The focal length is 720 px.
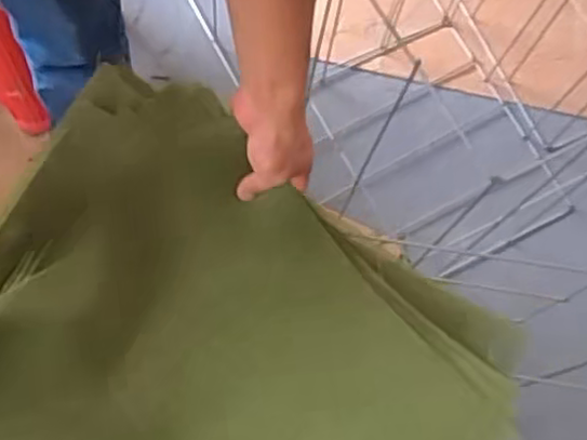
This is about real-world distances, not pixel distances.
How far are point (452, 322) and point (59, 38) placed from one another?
0.494 m

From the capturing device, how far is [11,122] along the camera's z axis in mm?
1216

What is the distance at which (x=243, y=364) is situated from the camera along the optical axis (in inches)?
26.15

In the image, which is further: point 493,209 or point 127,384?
point 493,209

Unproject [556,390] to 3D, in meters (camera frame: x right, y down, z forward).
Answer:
(0.368, 0.243, 1.025)

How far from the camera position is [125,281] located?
0.651 meters

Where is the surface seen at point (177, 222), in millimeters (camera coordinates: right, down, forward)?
(-109, 3, 665)

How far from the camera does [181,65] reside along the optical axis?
1.323 metres

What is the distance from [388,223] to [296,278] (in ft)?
1.783

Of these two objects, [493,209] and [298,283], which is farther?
[493,209]

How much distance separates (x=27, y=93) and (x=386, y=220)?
24.05 inches

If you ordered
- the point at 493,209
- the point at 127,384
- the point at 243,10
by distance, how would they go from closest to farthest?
the point at 243,10 → the point at 127,384 → the point at 493,209

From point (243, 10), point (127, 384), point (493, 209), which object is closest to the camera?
point (243, 10)

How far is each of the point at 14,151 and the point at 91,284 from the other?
0.657 m

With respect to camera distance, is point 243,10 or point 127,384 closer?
point 243,10

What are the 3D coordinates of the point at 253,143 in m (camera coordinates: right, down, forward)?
(-0.036, -0.065, 0.633)

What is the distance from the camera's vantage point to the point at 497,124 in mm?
1285

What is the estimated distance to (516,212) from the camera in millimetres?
1240

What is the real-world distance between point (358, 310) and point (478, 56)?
0.758m

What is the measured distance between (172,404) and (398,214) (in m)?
0.665

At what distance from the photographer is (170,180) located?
26.12 inches

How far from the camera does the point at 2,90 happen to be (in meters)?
1.108

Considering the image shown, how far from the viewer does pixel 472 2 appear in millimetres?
1324
